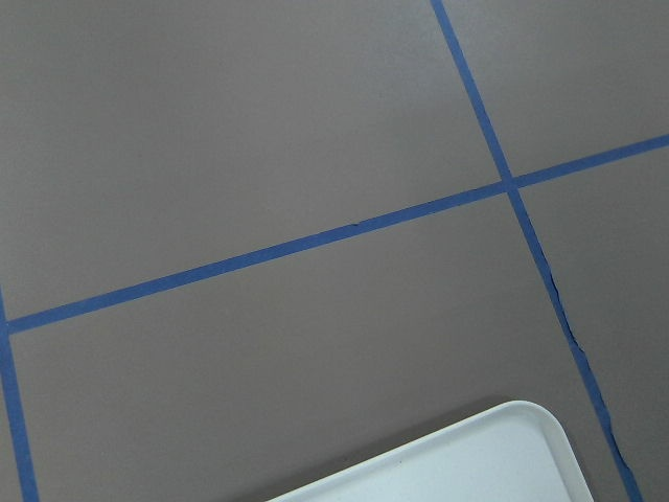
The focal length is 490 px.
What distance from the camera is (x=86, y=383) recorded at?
341mm

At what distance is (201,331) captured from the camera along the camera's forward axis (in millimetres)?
355

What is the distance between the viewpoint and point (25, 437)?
33.0cm

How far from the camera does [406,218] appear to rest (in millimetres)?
389

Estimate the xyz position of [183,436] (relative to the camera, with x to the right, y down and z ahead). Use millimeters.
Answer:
(-106, 128, 339)

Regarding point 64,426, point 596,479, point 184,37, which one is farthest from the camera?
point 184,37

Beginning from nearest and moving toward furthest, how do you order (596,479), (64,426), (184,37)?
(64,426) → (596,479) → (184,37)

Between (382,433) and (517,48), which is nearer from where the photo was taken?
(382,433)

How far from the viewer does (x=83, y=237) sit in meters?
0.362

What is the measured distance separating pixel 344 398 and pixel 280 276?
4.00 inches

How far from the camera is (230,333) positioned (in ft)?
1.171

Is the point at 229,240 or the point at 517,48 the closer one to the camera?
the point at 229,240

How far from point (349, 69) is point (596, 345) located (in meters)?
0.300

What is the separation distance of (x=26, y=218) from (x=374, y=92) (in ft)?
0.949

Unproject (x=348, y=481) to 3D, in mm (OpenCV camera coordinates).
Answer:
(9, 159, 340)

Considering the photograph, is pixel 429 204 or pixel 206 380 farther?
pixel 429 204

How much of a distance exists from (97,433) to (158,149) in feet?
0.700

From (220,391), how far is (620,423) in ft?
0.987

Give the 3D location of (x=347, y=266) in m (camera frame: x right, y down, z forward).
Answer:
(0.010, 0.010, 0.375)

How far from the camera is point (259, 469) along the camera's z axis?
339 millimetres

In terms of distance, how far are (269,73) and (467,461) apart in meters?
0.340

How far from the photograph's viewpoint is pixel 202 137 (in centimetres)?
38.8

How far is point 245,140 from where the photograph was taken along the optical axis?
39.0 centimetres
